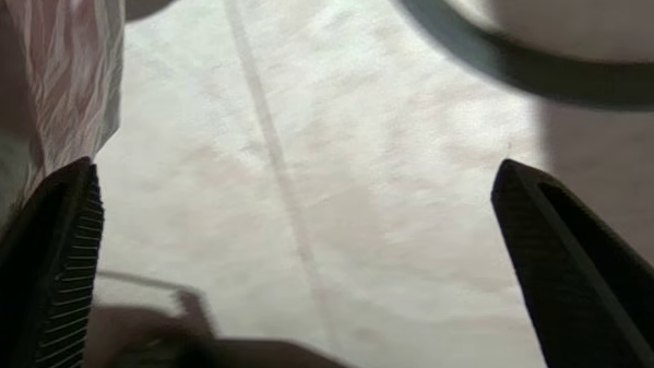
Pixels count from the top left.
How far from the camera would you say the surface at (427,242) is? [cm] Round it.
About 46 cm.
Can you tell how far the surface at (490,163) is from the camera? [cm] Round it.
About 41 cm.
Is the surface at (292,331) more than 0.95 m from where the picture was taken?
No.
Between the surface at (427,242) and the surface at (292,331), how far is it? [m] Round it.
About 0.14 m.
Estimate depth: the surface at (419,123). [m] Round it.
About 0.40 m.
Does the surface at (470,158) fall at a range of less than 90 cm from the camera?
Yes.
